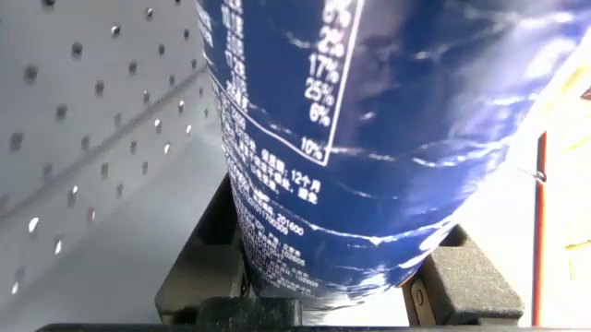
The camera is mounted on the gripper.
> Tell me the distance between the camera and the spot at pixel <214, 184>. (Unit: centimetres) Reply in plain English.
The scene depth at the spot at pixel <214, 184> is 22.8 cm.
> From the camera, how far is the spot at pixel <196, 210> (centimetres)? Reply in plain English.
The spot at pixel <196, 210> has a depth from the camera of 21.7 cm.
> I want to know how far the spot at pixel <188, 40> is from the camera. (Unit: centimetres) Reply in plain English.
The z-distance from the camera to the spot at pixel <188, 40> is 19.8 cm.
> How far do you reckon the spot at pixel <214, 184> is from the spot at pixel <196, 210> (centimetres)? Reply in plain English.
Straight-line distance, the spot at pixel <214, 184> to the spot at pixel <196, 210>: 2.3 cm.
